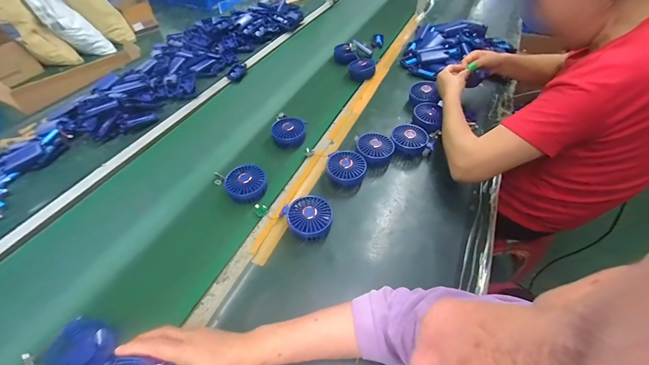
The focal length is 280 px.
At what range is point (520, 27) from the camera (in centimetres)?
126.0

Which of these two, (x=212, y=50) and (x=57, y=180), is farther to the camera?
(x=212, y=50)

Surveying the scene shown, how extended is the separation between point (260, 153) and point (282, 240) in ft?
0.970

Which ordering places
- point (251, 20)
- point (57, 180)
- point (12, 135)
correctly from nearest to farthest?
point (57, 180)
point (12, 135)
point (251, 20)

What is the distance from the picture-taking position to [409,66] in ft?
3.027

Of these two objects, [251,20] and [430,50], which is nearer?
[430,50]

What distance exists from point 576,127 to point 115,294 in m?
0.830

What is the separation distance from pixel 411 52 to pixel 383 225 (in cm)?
68.1

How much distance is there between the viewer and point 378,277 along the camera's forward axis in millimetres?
501

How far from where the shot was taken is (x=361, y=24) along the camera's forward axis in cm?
116.3

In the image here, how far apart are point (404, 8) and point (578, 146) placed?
91.8 centimetres

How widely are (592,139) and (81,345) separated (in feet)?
2.975

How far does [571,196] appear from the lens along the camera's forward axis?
1.967 feet

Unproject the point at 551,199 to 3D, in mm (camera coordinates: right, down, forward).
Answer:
(507, 38, 632)

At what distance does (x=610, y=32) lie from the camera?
0.485 meters

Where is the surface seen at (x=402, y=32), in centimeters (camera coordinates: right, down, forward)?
(31.7, -61.2, 115.2)

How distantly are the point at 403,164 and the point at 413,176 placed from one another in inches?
1.59

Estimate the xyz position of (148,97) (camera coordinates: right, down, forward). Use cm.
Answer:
(-52.1, -25.1, 83.9)

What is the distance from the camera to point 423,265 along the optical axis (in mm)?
518

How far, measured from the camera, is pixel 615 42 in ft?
1.491

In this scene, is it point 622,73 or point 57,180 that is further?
point 57,180

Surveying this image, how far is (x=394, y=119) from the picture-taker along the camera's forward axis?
0.778 m

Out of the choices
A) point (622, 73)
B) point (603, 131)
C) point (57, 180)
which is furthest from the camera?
point (57, 180)
